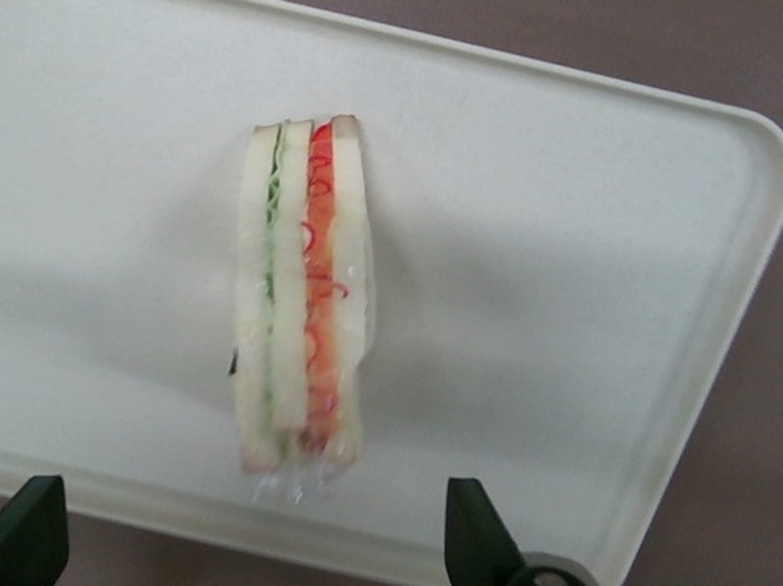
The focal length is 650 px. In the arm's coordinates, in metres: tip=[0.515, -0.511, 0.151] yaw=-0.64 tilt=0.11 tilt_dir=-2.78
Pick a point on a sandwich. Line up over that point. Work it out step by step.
Sandwich: at (307, 295)
Where the gripper would land: (288, 365)
Error right in the picture ≈ 0.007 m
Error up in the picture ≈ 0.026 m
Picture right, in the arm's axes = (cos(yaw), sin(yaw)) = (cos(-0.64), sin(-0.64)) = (0.802, -0.597)
Picture up, in the arm's axes = (-sin(yaw), cos(yaw)) = (0.597, 0.802)
Move = error right * picture right + error up * picture up = 0.007 * (0.802, -0.597) + 0.026 * (0.597, 0.802) = (0.021, 0.017) m
New position = tip + move = (0.515, -0.511) + (0.021, 0.017) = (0.536, -0.494) m
Distance to move = sqrt(0.021^2 + 0.017^2) = 0.027 m
Lined up to begin with (within 0.02 m)? 0.027 >= 0.02, so no
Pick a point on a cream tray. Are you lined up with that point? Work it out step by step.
Cream tray: at (72, 172)
Where the gripper would land: (288, 365)
Error right in the picture ≈ -0.103 m
Error up in the picture ≈ 0.067 m
Picture right, in the arm's axes = (cos(yaw), sin(yaw)) = (cos(-0.64), sin(-0.64)) = (0.802, -0.597)
Picture up, in the arm's axes = (-sin(yaw), cos(yaw)) = (0.597, 0.802)
Move = error right * picture right + error up * picture up = -0.103 * (0.802, -0.597) + 0.067 * (0.597, 0.802) = (-0.043, 0.115) m
New position = tip + move = (0.515, -0.511) + (-0.043, 0.115) = (0.472, -0.396) m
Distance to move = sqrt((-0.043)^2 + 0.115^2) = 0.123 m
Lined up (within 0.02 m)? 0.123 >= 0.02, so no
